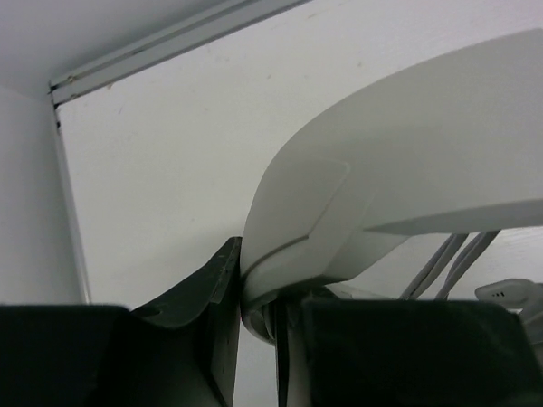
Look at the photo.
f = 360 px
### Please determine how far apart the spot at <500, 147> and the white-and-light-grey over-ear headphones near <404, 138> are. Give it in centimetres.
1.7 centimeters

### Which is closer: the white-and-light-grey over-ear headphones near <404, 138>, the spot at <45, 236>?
The white-and-light-grey over-ear headphones near <404, 138>

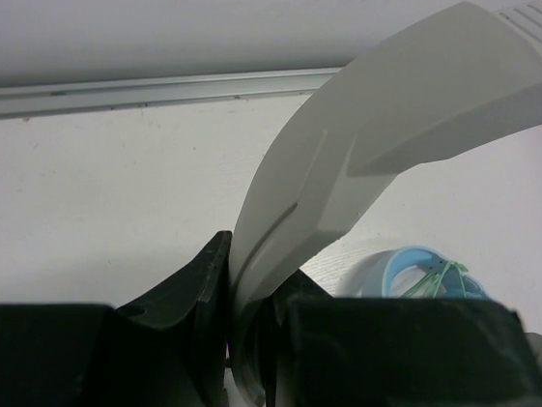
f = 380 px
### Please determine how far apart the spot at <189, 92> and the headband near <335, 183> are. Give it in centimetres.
56.7 centimeters

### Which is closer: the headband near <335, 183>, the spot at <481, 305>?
The spot at <481, 305>

